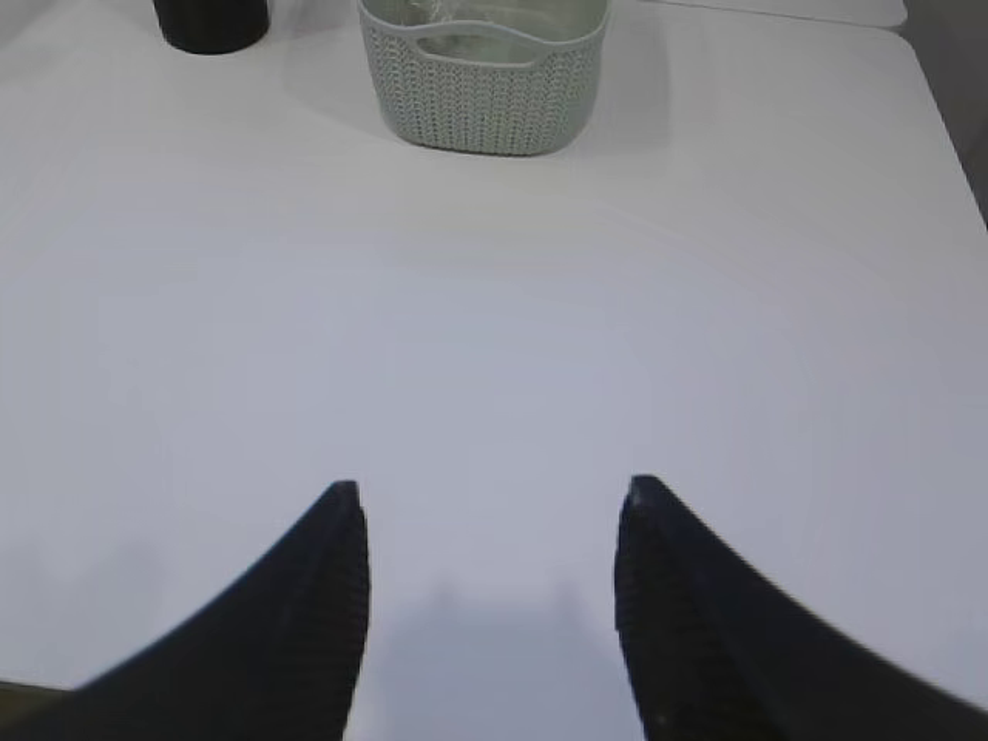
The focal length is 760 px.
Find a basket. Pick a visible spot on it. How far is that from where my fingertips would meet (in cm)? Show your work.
Where the fingertips would meet: pixel (490, 499), depth: about 12.1 cm
Basket: pixel (482, 93), depth: about 45.7 cm
Ahead = object depth - fingertip depth = 45.7 - 12.1 = 33.6 cm
Right of the fingertips: about -0.8 cm
Down from the fingertips: about -17.4 cm
Distance = sqrt(ahead^2 + right^2 + down^2) = sqrt(33.6^2 + (-0.8)^2 + (-17.4)^2) = 37.8 cm
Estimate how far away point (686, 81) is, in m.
0.571
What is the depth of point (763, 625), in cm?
7.7
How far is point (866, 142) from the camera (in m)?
0.539
